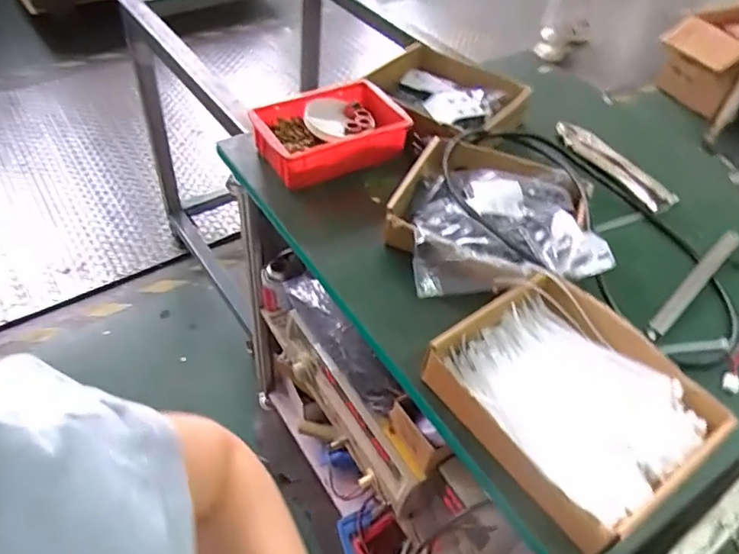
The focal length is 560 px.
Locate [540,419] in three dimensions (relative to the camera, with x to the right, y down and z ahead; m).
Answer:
(0.156, 0.130, 0.517)

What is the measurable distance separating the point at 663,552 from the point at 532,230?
1.125 ft

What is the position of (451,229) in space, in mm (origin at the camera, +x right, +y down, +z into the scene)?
(95, -56, 656)

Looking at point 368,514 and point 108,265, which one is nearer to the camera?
point 368,514

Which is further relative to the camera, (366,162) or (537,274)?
(366,162)

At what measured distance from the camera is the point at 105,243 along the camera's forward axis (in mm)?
1738

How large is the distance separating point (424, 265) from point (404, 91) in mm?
428

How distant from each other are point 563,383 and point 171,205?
141.9 centimetres

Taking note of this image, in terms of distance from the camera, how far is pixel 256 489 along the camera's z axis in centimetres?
36.9

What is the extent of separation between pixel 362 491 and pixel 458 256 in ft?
2.086

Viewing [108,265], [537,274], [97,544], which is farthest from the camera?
[108,265]

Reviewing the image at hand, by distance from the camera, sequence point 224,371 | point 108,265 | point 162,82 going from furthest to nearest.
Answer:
point 162,82 > point 108,265 > point 224,371

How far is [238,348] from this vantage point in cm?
152.5

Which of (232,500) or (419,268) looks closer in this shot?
(232,500)

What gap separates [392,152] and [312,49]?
1.307m

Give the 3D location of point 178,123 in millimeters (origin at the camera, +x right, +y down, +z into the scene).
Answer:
(-781, -628, 2244)

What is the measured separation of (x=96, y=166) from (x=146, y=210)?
0.347 meters

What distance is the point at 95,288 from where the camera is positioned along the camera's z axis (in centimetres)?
165.6

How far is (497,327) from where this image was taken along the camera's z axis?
563 mm

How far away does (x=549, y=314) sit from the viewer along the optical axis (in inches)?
23.15

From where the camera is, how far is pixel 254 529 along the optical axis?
35.3 cm

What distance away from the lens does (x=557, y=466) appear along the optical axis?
492 millimetres

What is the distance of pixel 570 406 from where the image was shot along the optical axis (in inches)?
20.71
